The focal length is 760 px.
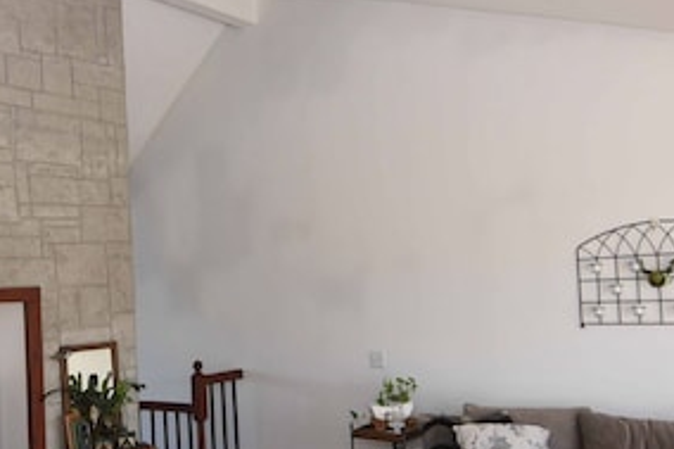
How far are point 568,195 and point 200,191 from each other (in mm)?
2959

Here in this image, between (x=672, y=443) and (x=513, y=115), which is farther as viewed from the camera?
(x=513, y=115)

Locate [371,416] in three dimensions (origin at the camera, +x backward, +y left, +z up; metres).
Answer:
(-4.88, -0.21, -1.24)

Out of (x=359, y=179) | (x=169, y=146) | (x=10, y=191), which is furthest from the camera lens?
(x=169, y=146)

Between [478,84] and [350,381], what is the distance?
2.18 meters

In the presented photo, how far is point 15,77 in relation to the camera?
3873mm

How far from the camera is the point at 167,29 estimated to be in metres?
5.66

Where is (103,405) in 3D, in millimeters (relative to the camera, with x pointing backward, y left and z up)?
(-3868, 1249, -963)

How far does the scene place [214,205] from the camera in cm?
615

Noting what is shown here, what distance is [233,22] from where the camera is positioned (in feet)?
18.7

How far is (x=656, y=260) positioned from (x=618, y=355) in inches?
22.2

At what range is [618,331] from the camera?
14.6ft

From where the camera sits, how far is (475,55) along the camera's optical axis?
16.1 ft

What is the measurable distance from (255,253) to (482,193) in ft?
6.19

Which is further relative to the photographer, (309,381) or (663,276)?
(309,381)

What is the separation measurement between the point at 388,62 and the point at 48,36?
2.25 metres

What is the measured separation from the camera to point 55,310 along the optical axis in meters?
3.95

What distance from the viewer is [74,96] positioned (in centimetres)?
417

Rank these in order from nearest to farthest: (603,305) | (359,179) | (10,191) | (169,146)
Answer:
(10,191) → (603,305) → (359,179) → (169,146)

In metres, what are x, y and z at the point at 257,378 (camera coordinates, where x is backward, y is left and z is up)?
(-5.82, 0.63, -1.21)

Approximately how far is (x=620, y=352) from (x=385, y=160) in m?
1.91

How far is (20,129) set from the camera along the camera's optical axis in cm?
387

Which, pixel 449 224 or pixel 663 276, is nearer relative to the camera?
pixel 663 276
